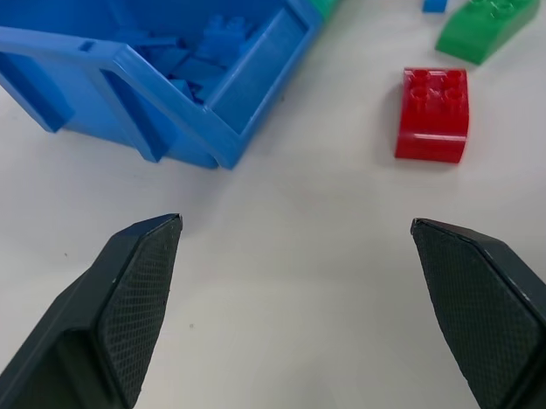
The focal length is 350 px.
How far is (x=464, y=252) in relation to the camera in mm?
77

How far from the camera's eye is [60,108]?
0.22 metres

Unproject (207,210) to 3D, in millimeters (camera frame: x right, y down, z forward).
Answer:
(-36, 3, 188)

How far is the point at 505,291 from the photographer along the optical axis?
6.5 cm

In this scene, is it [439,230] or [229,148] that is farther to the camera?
[229,148]

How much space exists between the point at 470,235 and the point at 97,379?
8.3cm

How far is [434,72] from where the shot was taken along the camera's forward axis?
0.18m

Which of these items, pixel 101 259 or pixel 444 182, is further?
pixel 444 182

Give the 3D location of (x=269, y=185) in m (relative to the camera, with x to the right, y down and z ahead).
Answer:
(-0.002, -0.010, 0.189)

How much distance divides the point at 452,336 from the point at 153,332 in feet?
0.23

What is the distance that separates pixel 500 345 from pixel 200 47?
23.8 cm

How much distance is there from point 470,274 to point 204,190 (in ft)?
0.49

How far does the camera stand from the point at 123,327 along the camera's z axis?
0.06 meters

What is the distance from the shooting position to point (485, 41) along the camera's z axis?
0.670 feet

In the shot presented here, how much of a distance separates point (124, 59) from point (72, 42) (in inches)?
1.36

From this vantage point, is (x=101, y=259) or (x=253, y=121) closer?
(x=101, y=259)

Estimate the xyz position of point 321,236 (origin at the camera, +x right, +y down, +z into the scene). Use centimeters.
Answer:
(2.3, 1.5, 16.5)

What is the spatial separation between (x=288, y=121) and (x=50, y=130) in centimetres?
16.5

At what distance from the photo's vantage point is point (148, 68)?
14.5 centimetres

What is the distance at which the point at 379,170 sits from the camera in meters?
0.18

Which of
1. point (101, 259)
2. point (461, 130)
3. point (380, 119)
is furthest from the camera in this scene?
point (380, 119)

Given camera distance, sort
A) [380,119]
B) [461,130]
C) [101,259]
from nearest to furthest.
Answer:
1. [101,259]
2. [461,130]
3. [380,119]

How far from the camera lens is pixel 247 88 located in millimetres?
175
